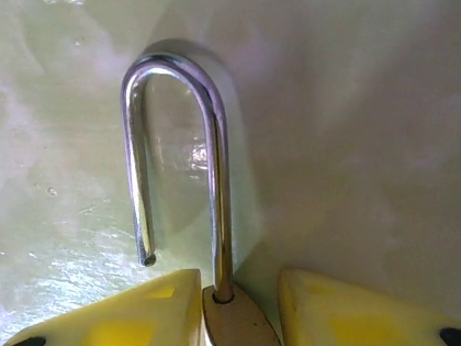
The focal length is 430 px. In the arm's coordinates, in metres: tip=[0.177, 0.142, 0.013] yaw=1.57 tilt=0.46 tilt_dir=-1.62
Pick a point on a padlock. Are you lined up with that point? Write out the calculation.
Padlock: at (240, 338)
Where the gripper would land: (246, 281)
Error right in the image ≈ 0.003 m
Error up in the image ≈ -0.007 m
Image right, in the arm's axes = (cos(yaw), sin(yaw)) = (cos(1.57), sin(1.57)) = (0.001, 1.000)
Image up, in the arm's axes = (-sin(yaw), cos(yaw)) = (-1.000, 0.001)
Move = error right · image right + error up · image up = 0.003 · (0.001, 1.000) + (-0.007) · (-1.000, 0.001) = (0.007, 0.003) m
New position = tip + move = (0.177, 0.142) + (0.007, 0.003) = (0.184, 0.145) m
Distance to move = √(0.007² + 0.003²) = 0.008 m
Lined up (within 0.02 m)? 0.008 < 0.02, so yes
